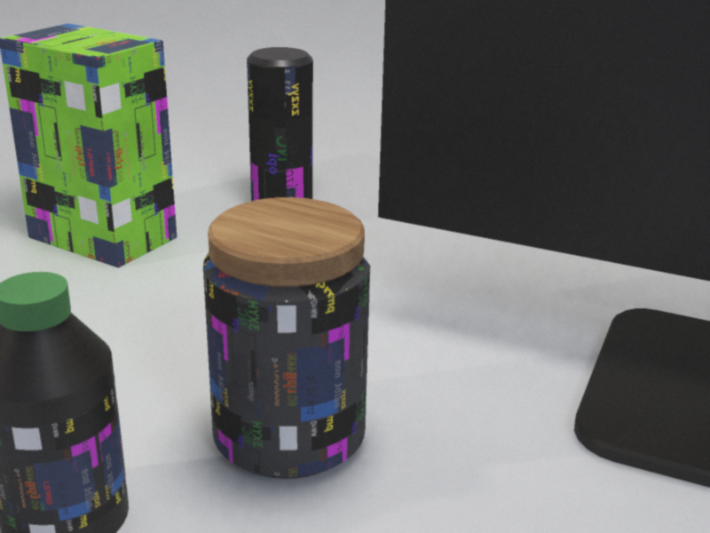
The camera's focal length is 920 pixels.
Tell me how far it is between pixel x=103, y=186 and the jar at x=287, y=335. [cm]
28.8

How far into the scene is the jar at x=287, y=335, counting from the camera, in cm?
43.2

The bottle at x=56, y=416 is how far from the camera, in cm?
39.1

